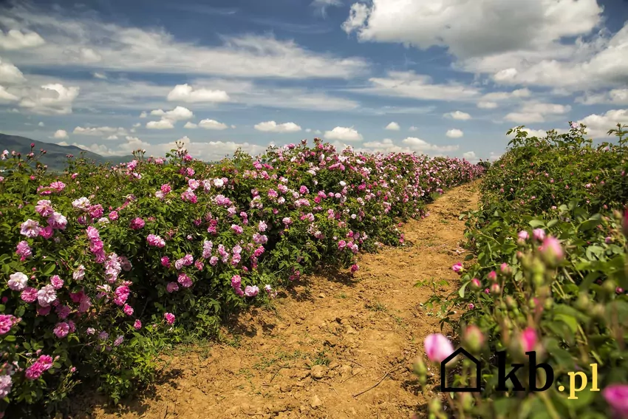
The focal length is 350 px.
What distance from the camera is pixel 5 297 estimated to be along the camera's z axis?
1979mm

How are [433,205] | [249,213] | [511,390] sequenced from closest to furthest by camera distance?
[511,390], [249,213], [433,205]

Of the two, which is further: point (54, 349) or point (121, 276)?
point (121, 276)

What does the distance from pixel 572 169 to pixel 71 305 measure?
5.64m

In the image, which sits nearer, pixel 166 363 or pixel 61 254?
pixel 61 254

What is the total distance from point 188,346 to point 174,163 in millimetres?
2056

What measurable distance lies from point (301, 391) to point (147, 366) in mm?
1171

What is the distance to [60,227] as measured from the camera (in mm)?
2168

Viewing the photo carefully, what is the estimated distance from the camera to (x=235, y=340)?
11.0ft

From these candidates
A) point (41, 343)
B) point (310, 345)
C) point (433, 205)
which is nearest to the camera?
point (41, 343)

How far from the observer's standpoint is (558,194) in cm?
447

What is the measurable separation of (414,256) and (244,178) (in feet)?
10.2

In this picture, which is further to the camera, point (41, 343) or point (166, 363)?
point (166, 363)

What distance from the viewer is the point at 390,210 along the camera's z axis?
758 cm

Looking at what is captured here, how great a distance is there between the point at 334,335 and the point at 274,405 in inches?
42.0

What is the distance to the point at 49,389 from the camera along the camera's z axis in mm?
2186

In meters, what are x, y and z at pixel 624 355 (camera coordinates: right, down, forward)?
(0.87, 0.41, 0.98)

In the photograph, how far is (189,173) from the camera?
3.95m

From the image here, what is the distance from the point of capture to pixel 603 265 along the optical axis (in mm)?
1189

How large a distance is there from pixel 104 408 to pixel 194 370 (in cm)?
67

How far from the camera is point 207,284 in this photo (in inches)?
138

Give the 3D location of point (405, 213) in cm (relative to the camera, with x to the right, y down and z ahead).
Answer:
(220, 11, 834)

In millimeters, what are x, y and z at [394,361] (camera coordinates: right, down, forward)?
(702, 1333, 3053)
